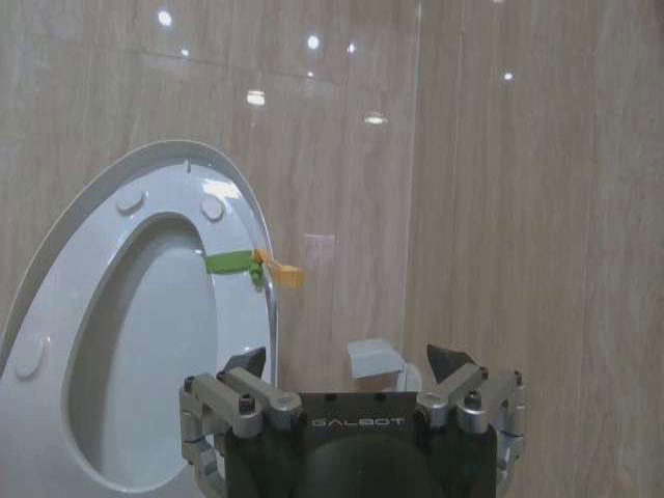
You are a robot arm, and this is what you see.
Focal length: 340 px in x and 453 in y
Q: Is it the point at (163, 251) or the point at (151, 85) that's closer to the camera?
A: the point at (163, 251)
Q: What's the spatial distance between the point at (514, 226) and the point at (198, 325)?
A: 487 millimeters
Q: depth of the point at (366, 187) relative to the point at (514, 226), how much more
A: 384 millimeters
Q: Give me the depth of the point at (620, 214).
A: 293 millimeters
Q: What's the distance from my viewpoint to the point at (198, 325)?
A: 551 millimeters
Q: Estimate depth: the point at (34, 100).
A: 783 millimeters
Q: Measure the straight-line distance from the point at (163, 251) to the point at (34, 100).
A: 542 millimeters
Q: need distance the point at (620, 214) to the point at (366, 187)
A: 574 millimeters
